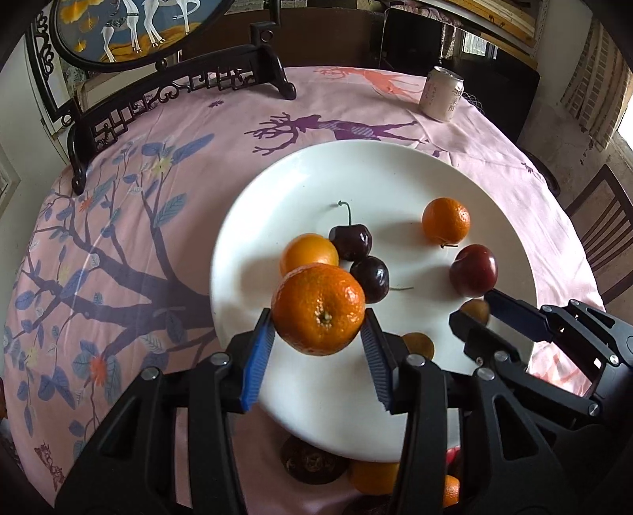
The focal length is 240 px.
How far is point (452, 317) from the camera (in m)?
0.128
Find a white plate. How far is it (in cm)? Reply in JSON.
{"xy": [324, 399], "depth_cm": 12.4}
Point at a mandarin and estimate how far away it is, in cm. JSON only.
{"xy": [445, 217], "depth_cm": 16.5}
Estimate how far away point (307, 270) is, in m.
0.112
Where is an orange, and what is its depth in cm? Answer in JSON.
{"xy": [317, 306], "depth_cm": 10.1}
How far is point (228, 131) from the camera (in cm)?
27.0
